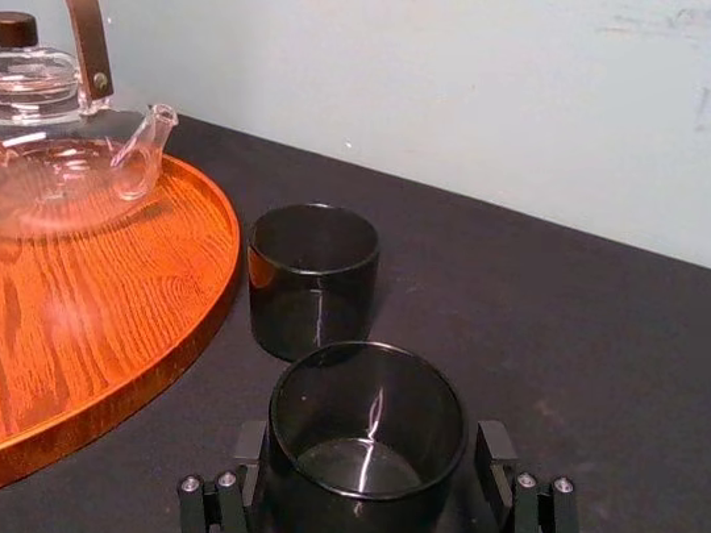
<question>Between the spot at (141,431) and the spot at (453,288), which is nearer the lens?</question>
<answer>spot at (141,431)</answer>
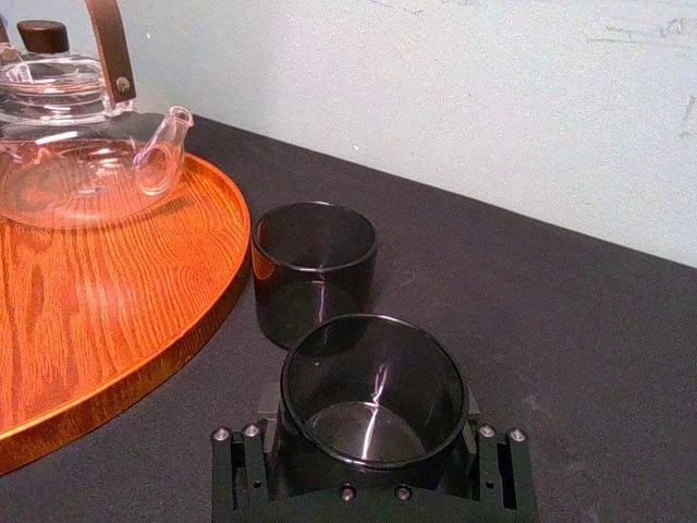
<question>Between the spot at (51,76) and the round orange-brown wooden tray @ (98,326), which is nearer the lens?</question>
<answer>round orange-brown wooden tray @ (98,326)</answer>
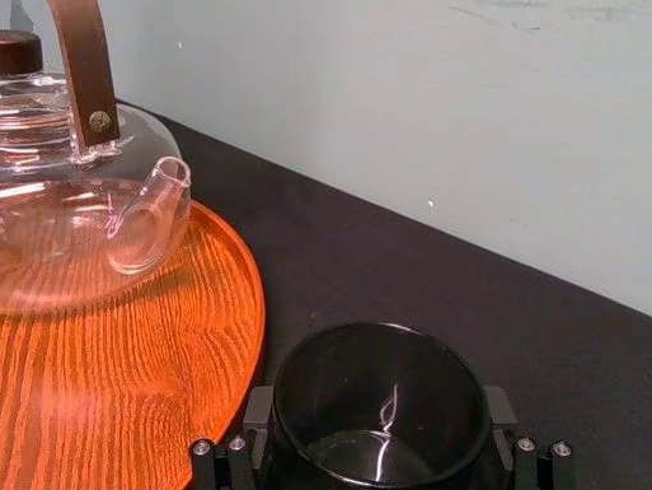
<question>Between the spot at (87,462) and the spot at (611,5), which is nearer the lens?</question>
<answer>spot at (87,462)</answer>
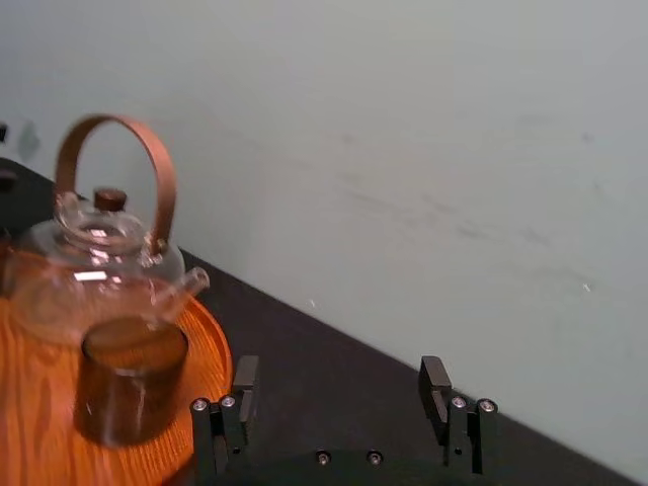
<question>Between the spot at (290,38) and the spot at (434,442), which is nearer the lens?</question>
<answer>spot at (434,442)</answer>
